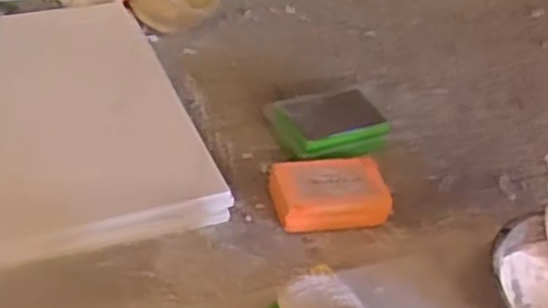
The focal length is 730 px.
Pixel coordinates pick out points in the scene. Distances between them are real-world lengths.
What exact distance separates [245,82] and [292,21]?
0.141 metres

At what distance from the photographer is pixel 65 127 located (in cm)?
62.9

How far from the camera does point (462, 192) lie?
694mm

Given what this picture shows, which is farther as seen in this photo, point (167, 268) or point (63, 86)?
point (63, 86)

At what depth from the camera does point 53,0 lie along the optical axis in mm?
807

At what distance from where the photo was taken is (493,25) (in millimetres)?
917

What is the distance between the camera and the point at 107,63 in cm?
70.6

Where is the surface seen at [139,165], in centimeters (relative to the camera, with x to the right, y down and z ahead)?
(-11.4, 1.0, 61.3)

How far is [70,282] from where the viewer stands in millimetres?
533

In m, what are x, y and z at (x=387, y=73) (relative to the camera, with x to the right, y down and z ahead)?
(0.123, -0.087, 0.818)

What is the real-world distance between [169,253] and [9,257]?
125mm

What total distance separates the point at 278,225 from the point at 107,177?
5.88 inches

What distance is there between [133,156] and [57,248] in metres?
0.114

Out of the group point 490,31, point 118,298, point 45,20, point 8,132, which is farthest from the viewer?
point 490,31

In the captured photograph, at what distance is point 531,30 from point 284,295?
0.568 meters

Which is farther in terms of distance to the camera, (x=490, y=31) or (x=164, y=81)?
(x=490, y=31)

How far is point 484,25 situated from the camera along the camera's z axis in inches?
35.96

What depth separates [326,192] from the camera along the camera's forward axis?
612 mm

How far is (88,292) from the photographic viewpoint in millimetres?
534

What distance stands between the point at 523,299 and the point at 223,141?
0.960ft

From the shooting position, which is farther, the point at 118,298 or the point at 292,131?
the point at 292,131

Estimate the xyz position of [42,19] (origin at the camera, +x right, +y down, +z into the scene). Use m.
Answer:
(-0.237, -0.138, 0.739)

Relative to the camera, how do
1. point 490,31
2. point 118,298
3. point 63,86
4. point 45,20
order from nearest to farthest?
point 118,298 → point 63,86 → point 45,20 → point 490,31
